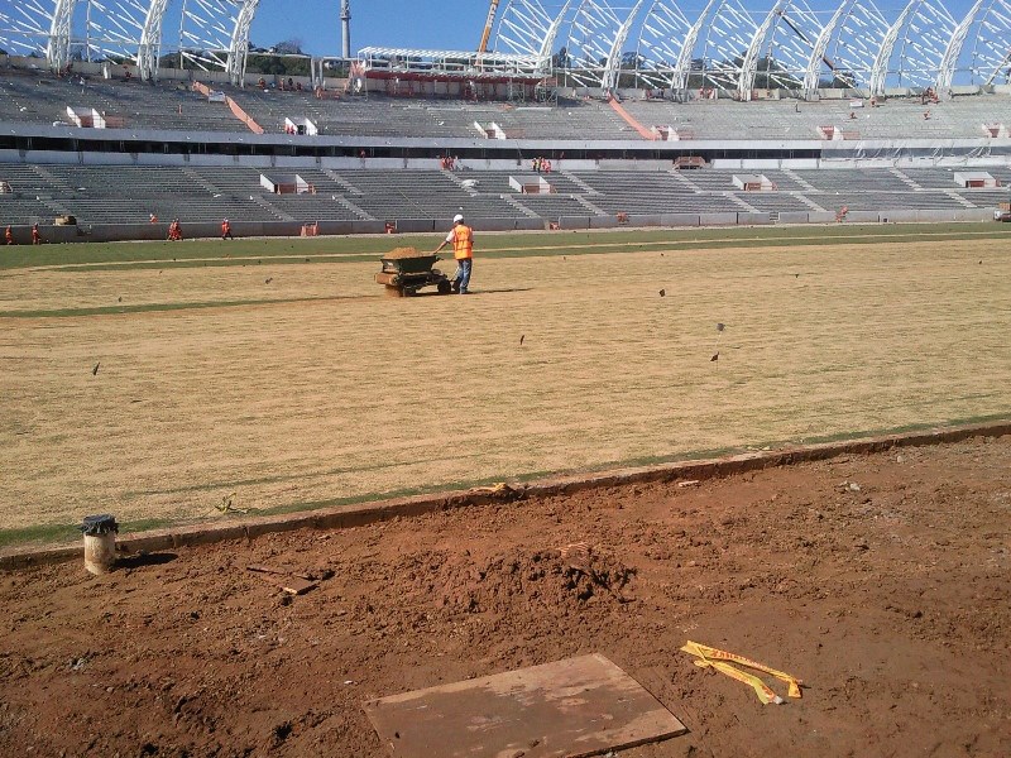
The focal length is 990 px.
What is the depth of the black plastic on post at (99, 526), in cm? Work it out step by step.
Opposite edges: (79, 528), (118, 525)
True size ≈ 23.6 cm
Size in pixels = √((118 − 79)² + (528 − 525)²) = 39 px
Depth = focal length × true size ÷ size in pixels = 990 × 23.6 ÷ 39 = 599.1 cm
